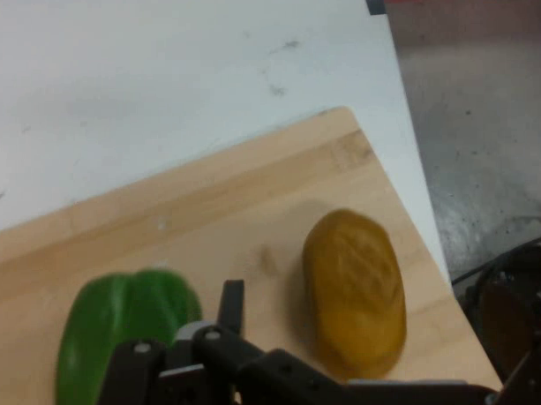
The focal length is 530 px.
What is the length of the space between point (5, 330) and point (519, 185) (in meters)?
0.93

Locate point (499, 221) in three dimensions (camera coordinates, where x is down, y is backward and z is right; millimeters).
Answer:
(35, -970, 412)

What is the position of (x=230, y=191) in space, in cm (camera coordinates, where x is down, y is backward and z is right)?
(-0.7, -33.5, -2.5)

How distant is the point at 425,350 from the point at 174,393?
22.2 centimetres

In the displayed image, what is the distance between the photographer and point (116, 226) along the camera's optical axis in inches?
12.85

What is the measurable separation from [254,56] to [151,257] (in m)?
0.16

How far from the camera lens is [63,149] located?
346 mm

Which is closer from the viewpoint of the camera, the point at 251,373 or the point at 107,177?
the point at 251,373

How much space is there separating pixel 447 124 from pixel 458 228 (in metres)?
0.21

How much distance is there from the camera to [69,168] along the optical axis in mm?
342

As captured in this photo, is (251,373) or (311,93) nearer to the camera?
(251,373)

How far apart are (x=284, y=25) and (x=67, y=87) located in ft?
0.51

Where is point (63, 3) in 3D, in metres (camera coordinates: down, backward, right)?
(-0.144, -0.387, -0.148)

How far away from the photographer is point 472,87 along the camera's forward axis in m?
1.06

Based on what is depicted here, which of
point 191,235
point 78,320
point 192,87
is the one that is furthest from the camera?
point 192,87

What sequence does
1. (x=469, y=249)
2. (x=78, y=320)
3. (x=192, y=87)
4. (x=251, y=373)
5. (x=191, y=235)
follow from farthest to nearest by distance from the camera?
(x=469, y=249) → (x=192, y=87) → (x=191, y=235) → (x=78, y=320) → (x=251, y=373)

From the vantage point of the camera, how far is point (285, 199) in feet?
1.09

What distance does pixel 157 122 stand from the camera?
355 millimetres

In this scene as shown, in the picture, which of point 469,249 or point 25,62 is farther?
point 469,249

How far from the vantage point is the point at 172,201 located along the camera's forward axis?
33.2 cm

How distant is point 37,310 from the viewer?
1.012 ft

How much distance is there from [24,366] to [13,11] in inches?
9.78

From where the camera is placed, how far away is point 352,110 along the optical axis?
362 millimetres
